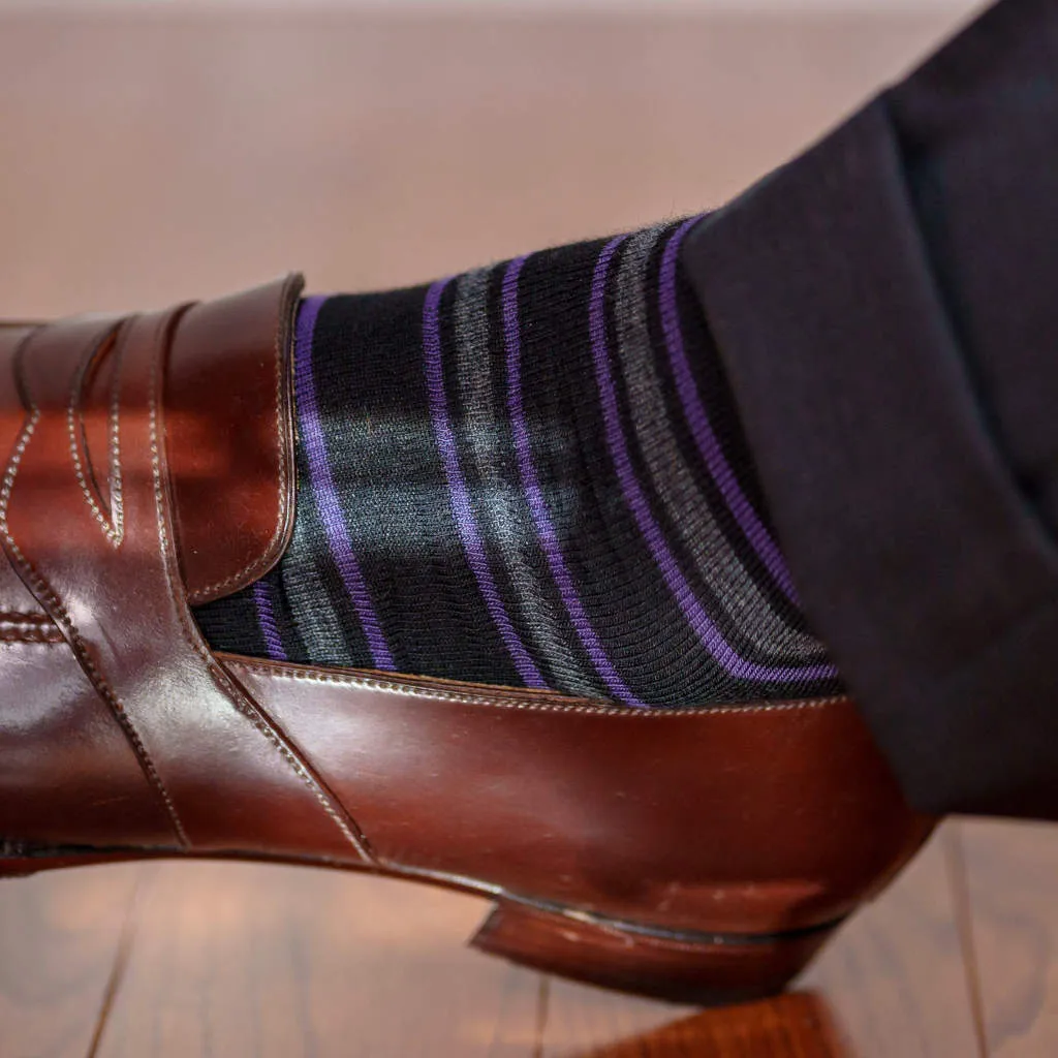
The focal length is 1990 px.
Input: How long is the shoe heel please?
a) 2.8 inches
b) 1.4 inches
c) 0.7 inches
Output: a
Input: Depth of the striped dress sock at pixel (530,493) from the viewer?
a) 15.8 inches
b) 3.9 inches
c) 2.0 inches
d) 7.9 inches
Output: a
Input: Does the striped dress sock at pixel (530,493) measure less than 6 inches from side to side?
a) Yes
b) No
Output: a
